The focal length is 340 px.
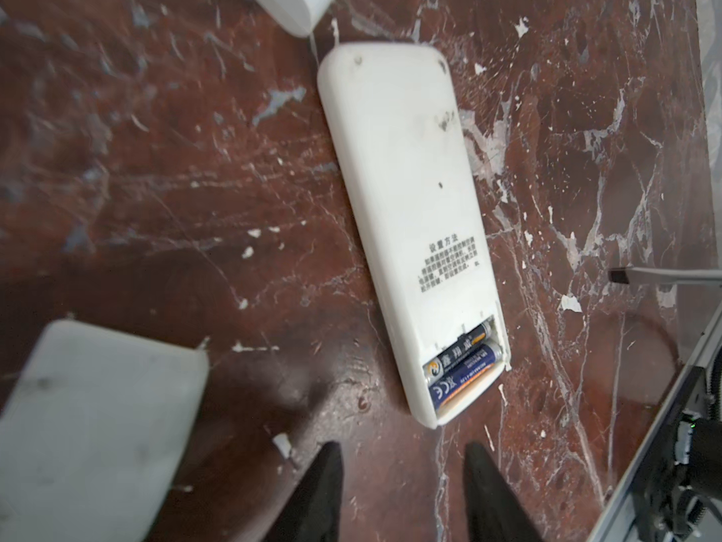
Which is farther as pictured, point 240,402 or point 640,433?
point 640,433

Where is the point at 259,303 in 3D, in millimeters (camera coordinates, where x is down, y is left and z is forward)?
(9, 31, 110)

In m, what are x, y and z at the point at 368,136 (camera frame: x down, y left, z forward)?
(-0.041, -0.003, 0.110)

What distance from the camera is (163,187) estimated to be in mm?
98

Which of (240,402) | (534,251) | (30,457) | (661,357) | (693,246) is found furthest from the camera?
(693,246)

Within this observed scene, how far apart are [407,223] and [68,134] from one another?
91 millimetres

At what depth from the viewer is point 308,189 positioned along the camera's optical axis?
11.8 cm

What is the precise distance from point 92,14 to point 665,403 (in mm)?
452

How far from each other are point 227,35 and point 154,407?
9.9 centimetres

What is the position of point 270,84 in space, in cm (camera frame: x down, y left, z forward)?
(-5.6, 2.8, 11.2)

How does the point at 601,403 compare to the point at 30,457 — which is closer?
the point at 30,457

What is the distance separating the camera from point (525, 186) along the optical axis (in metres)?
0.18

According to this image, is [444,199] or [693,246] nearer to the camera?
[444,199]

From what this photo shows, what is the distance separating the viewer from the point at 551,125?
195 mm

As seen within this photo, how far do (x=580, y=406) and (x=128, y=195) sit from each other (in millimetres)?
259

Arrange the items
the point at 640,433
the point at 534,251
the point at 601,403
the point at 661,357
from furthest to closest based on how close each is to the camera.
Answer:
the point at 661,357 > the point at 640,433 > the point at 601,403 > the point at 534,251

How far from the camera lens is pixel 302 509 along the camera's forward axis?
71mm

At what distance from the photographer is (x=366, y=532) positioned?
0.422 feet

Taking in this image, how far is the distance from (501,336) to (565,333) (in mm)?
88

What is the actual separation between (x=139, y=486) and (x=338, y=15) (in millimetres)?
147

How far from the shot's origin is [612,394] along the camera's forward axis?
0.23 metres

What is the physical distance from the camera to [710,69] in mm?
393

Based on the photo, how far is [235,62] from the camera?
10.7cm
